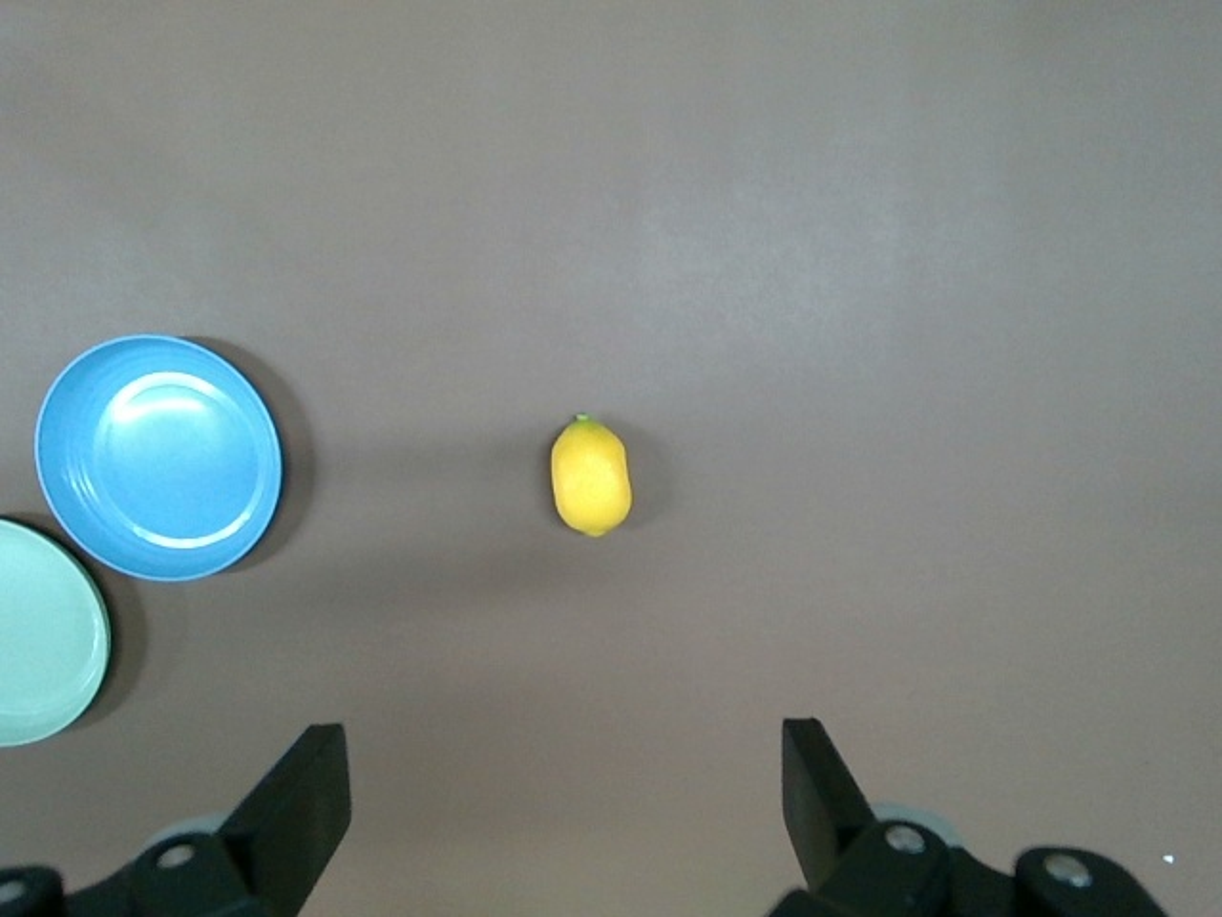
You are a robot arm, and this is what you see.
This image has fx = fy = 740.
If you need the longer item, which of the lemon or the blue plate located at x=155, y=440 should you not choose?
The lemon
Answer false or true: the lemon would be the shorter one if set beside the blue plate located at x=155, y=440.
True
Suppose the picture is shown in a mirror. Does the blue plate located at x=155, y=440 then appear on the left?
No
